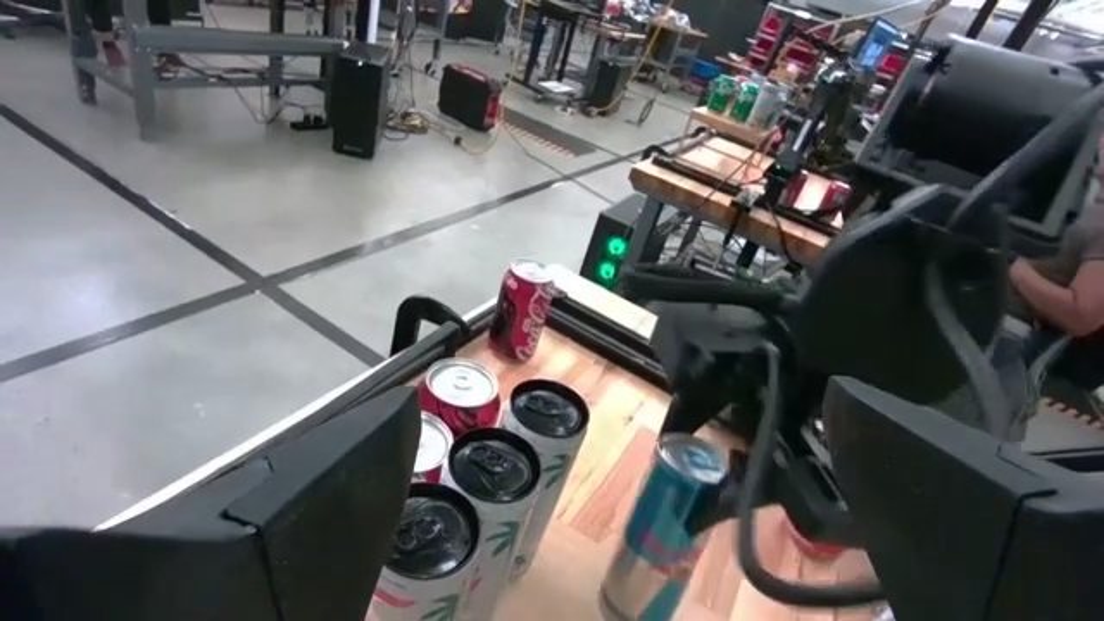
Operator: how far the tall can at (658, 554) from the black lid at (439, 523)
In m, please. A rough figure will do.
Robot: 0.15m
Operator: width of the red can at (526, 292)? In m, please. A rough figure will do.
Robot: 0.06m
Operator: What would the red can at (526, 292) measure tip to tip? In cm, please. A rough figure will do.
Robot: 12cm
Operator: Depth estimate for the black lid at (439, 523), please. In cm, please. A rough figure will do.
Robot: 28cm
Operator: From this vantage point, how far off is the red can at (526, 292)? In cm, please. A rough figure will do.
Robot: 68cm
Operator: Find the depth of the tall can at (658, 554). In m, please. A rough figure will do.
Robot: 0.35m
